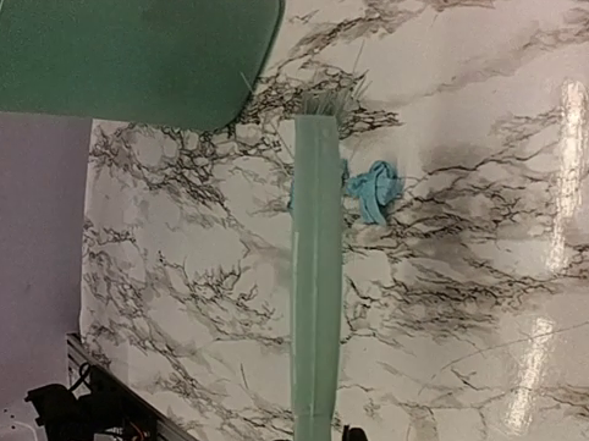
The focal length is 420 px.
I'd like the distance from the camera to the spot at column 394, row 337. 319 millimetres.
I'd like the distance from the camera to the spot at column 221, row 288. 440 millimetres.
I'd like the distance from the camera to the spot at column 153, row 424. 529 millimetres.
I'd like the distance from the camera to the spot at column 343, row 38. 352 millimetres.
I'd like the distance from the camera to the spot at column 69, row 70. 264 millimetres.
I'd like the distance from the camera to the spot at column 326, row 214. 83 millimetres.
